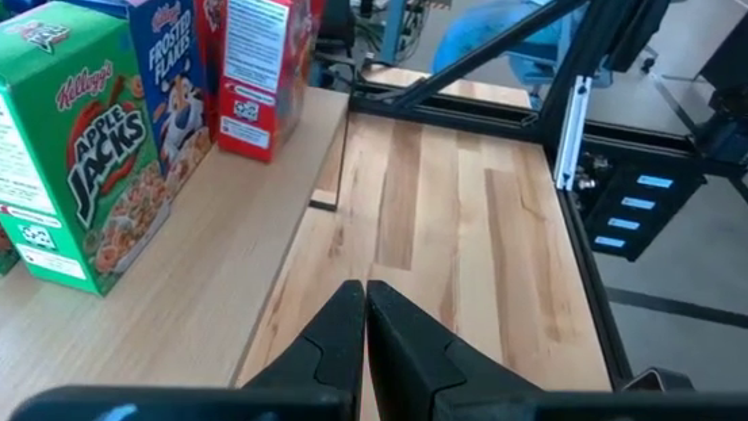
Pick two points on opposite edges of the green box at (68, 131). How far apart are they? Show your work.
Real size ~ 12.4 cm
Edges: (3, 23), (140, 250)
Apparent size = sqrt((140 - 3)**2 + (250 - 23)**2) = 265 px
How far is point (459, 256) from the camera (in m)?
0.479
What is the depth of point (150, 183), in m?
0.249
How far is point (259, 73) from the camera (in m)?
0.288
